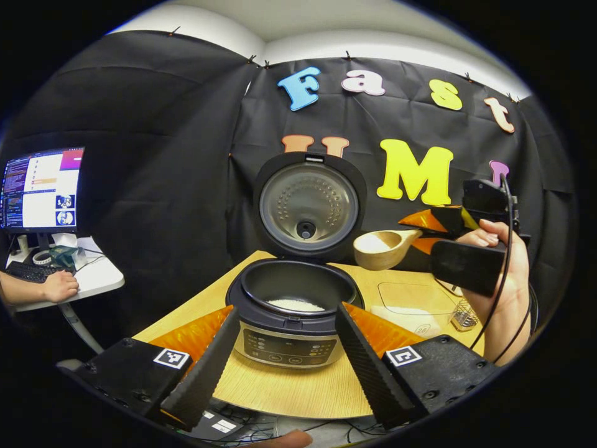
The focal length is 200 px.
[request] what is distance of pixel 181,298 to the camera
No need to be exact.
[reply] 83 centimeters.
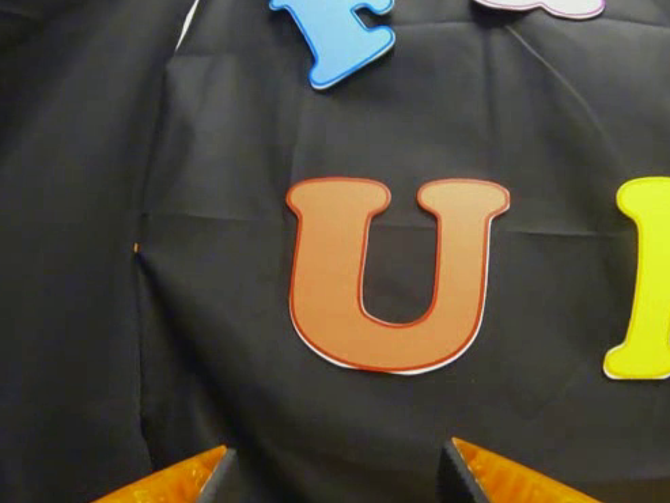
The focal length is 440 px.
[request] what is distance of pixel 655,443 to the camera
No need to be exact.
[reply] 38 centimeters.
